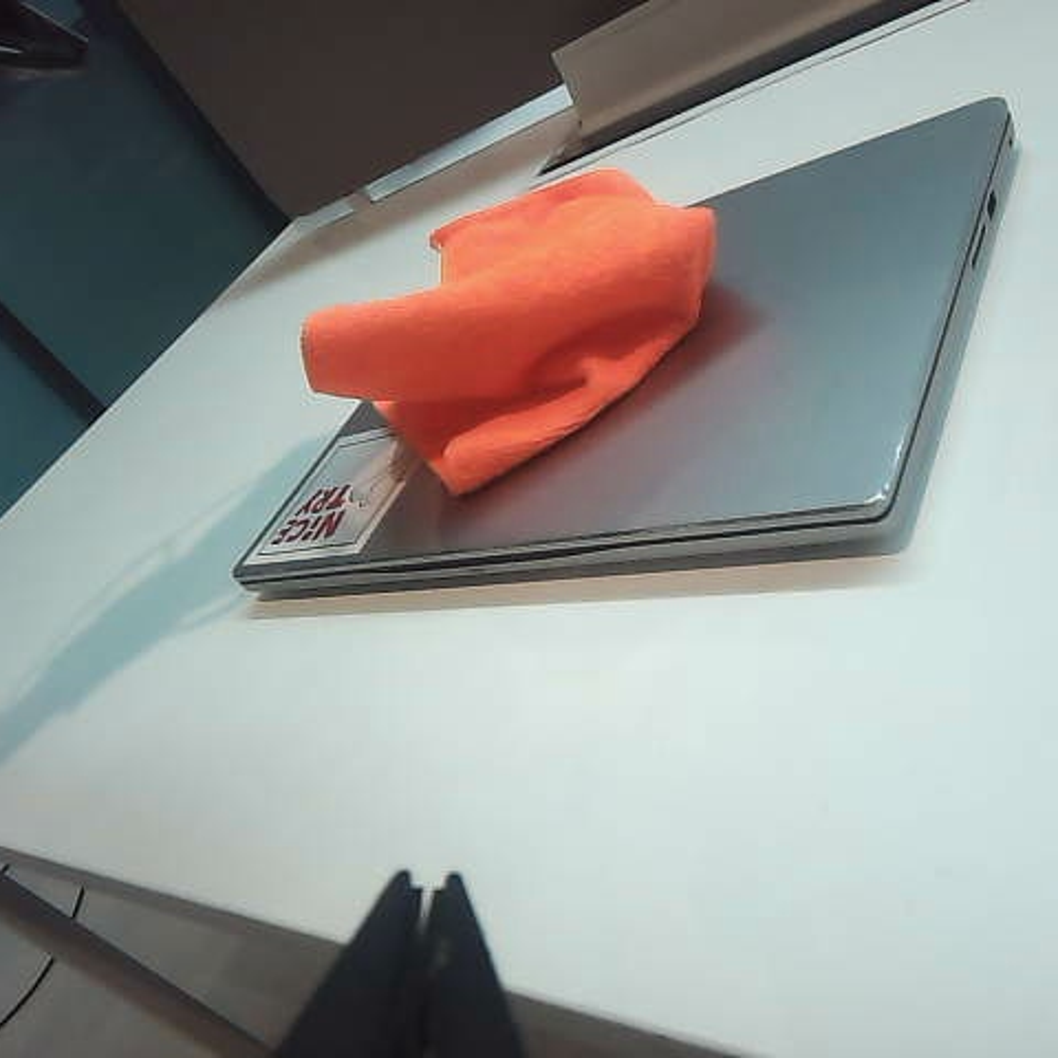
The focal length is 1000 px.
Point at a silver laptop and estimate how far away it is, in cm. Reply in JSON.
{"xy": [779, 439], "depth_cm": 31.3}
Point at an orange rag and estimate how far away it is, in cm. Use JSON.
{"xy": [571, 285], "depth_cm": 36.9}
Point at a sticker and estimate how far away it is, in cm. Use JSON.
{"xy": [331, 516], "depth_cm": 45.7}
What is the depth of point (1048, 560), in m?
0.247
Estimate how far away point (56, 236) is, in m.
2.687
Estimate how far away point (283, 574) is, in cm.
44.1
